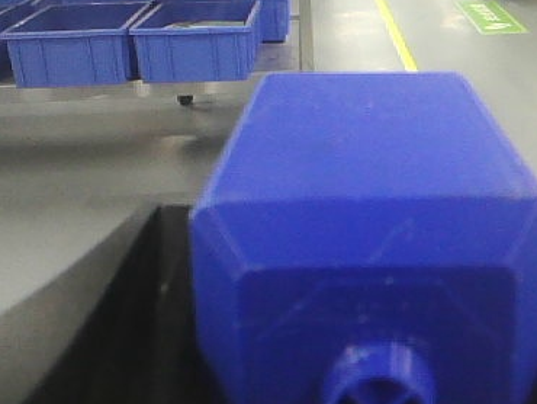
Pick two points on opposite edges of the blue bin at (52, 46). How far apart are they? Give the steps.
Actual span ≈ 33.8 cm
Edges: (9, 48), (130, 43)
Span in pixels = √((130 − 9)² + (48 − 43)²) = 121 px
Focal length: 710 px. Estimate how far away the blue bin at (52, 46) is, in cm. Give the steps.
Distance from the camera = focal length × actual span / span in pixels = 710 × 33.8 / 121 = 198.3 cm
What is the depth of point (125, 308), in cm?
8.7
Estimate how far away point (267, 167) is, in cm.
9.0
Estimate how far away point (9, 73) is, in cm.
234.3
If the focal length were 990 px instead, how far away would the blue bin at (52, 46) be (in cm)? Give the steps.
Distance from the camera = focal length × actual span / span in pixels = 990 × 33.8 / 121 = 276.5 cm
